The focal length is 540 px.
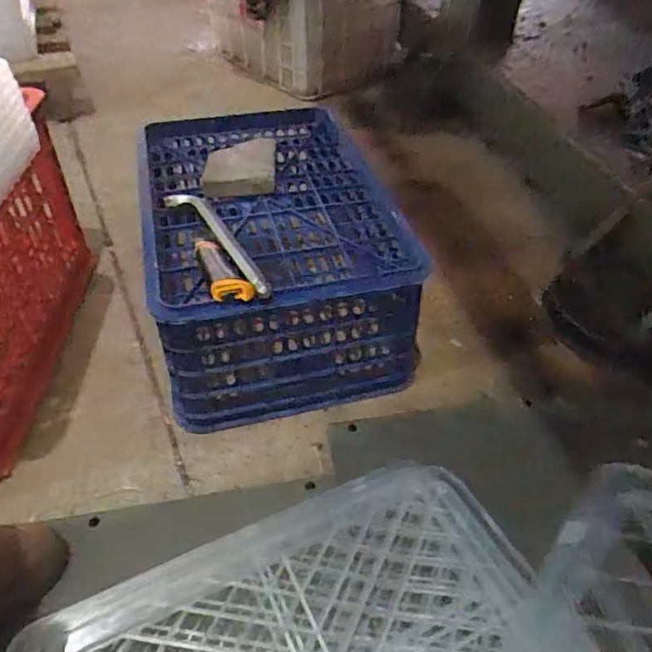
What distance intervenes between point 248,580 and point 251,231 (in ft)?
1.327

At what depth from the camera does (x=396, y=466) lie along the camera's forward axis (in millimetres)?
604

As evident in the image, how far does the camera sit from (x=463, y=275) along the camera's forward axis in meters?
0.873

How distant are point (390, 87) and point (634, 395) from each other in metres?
0.866

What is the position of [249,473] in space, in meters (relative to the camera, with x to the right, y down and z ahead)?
(-0.092, 0.177, 0.655)

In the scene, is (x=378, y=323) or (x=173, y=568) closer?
(x=173, y=568)

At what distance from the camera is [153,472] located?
2.138ft

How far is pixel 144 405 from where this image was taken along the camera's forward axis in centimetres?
72.2

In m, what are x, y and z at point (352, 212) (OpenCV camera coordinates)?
(0.034, -0.147, 0.703)

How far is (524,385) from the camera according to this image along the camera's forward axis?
715 mm

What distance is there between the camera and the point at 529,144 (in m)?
0.986

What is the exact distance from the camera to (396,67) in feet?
3.919

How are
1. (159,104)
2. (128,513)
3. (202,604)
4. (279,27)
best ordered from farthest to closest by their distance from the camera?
(159,104)
(279,27)
(128,513)
(202,604)

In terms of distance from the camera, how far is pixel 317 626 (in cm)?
48.0

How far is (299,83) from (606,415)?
104.0 centimetres

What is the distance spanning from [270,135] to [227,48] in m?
0.831

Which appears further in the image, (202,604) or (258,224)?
(258,224)

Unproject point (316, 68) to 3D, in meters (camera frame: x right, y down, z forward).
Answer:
(-0.021, -0.601, 1.268)

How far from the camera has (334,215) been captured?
2.291 ft

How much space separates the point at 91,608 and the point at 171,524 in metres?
0.143

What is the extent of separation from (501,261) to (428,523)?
1.595 ft

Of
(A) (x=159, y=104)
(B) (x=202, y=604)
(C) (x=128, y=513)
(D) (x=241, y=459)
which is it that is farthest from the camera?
(A) (x=159, y=104)
